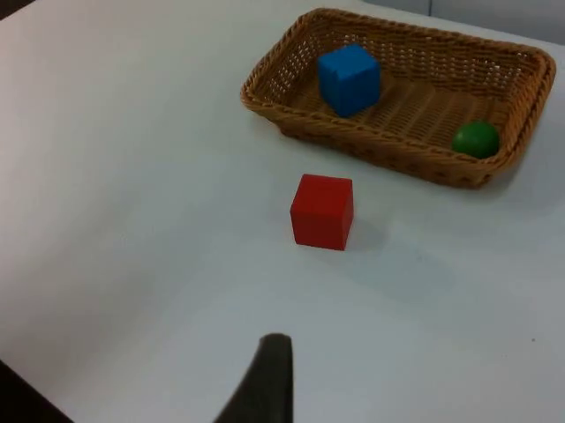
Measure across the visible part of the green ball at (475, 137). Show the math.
Actual size ≈ 4.0 cm
Edges: (457, 132), (499, 145)
Size in pixels = √((499 - 457)² + (145 - 132)²) = 44 px
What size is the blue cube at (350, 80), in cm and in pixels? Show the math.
Actual size ≈ 7.1 cm
Edges: (338, 49), (362, 109)
Size in pixels = √((362 - 338)² + (109 - 49)²) = 65 px
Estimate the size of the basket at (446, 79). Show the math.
Actual size ≈ 29.7 cm
Edges: (253, 71), (535, 124)
Size in pixels = √((535 - 253)² + (124 - 71)²) = 287 px
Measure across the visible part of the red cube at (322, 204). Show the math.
Actual size ≈ 6.5 cm
Edges: (317, 246), (326, 176)
Size in pixels = √((326 - 317)² + (246 - 176)²) = 71 px
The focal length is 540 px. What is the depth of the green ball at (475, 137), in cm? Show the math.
Depth = focal length × actual size / size in pixels = 540 × 4.0 / 44 = 49.1 cm
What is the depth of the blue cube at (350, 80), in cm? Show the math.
Depth = focal length × actual size / size in pixels = 540 × 7.1 / 65 = 59.0 cm
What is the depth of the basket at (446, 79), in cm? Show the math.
Depth = focal length × actual size / size in pixels = 540 × 29.7 / 287 = 55.9 cm
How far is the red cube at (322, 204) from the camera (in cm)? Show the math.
Depth = focal length × actual size / size in pixels = 540 × 6.5 / 71 = 49.4 cm
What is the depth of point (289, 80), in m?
0.636
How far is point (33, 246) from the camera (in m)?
0.552
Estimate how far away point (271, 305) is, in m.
0.470
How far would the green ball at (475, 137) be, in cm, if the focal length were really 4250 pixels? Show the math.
Depth = focal length × actual size / size in pixels = 4250 × 4.0 / 44 = 386.4 cm
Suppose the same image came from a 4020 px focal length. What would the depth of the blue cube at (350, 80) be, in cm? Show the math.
Depth = focal length × actual size / size in pixels = 4020 × 7.1 / 65 = 439.1 cm
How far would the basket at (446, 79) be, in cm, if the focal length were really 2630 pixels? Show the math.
Depth = focal length × actual size / size in pixels = 2630 × 29.7 / 287 = 272.2 cm
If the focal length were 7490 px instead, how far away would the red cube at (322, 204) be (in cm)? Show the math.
Depth = focal length × actual size / size in pixels = 7490 × 6.5 / 71 = 685.7 cm
